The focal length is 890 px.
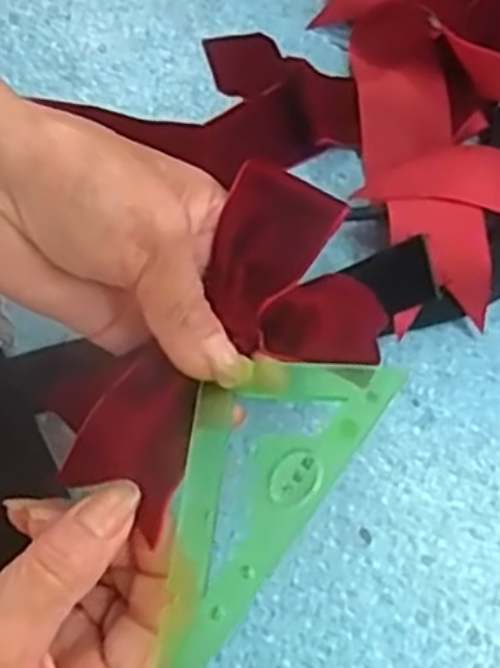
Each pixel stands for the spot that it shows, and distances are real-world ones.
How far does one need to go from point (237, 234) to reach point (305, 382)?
57mm

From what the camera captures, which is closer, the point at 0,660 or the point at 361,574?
the point at 0,660

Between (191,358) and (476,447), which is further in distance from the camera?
(476,447)

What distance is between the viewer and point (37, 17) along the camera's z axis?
39.9cm

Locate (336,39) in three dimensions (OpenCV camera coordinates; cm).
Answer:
(4.1, -13.8, 41.3)

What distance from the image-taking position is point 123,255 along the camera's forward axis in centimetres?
26.5

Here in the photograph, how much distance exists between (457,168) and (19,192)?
7.65 inches

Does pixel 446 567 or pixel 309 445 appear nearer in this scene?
pixel 309 445

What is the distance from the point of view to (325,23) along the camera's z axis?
1.360 ft

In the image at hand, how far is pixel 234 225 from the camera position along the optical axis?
1.008 feet

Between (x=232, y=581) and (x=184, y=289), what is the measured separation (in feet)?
0.287

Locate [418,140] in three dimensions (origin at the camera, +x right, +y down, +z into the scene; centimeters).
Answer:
(7.1, -8.3, 38.3)

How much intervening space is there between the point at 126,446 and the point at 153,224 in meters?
0.077

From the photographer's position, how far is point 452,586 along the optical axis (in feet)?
1.112

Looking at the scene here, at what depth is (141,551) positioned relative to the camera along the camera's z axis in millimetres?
280

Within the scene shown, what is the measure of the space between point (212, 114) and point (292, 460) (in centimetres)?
18.0

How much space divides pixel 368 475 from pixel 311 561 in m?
0.040

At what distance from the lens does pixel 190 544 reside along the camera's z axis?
0.273m

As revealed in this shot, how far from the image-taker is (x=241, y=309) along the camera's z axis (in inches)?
11.84

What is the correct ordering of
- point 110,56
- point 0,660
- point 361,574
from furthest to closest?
point 110,56, point 361,574, point 0,660

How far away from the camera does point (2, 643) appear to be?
247mm

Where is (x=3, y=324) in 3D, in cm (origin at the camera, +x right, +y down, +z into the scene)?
(-9.8, -0.4, 35.0)

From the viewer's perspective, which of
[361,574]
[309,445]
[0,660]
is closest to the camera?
[0,660]
